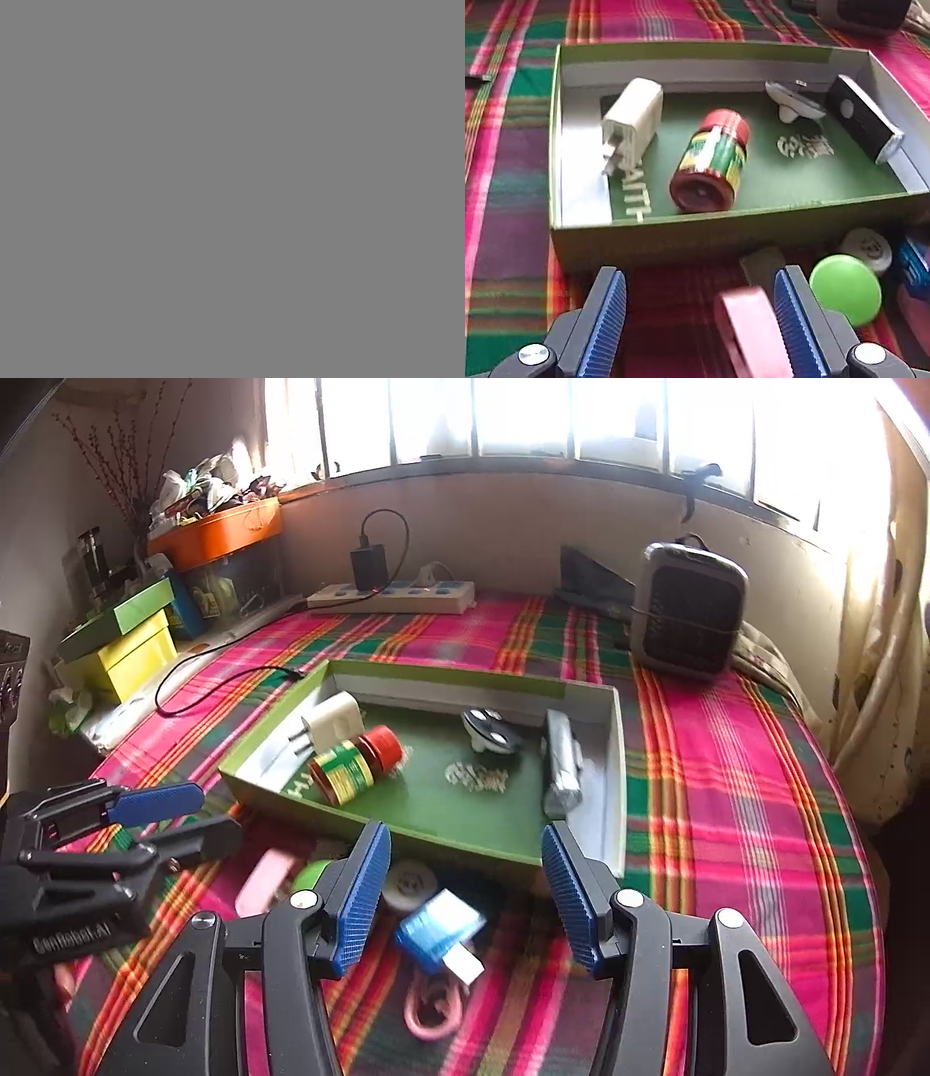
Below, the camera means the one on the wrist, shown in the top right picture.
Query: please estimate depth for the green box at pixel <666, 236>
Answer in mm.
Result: about 164 mm
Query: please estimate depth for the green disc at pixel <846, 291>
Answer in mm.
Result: about 154 mm
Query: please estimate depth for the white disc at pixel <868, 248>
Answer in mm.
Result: about 186 mm
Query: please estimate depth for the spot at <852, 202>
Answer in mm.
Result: about 180 mm
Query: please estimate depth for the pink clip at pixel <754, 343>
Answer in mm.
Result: about 144 mm
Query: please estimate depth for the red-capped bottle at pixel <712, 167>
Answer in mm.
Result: about 187 mm
